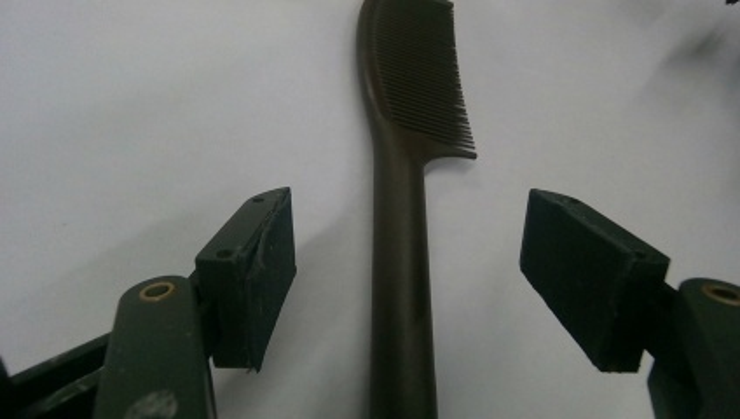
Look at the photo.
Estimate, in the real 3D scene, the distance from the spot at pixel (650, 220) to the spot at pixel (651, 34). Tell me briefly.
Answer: I get 6 inches.
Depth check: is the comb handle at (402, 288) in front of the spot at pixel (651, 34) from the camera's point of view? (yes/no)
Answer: yes
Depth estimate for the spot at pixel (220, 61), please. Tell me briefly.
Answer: It's roughly 6 inches from the lens.
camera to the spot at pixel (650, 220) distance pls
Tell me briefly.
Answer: Maybe 7 inches.
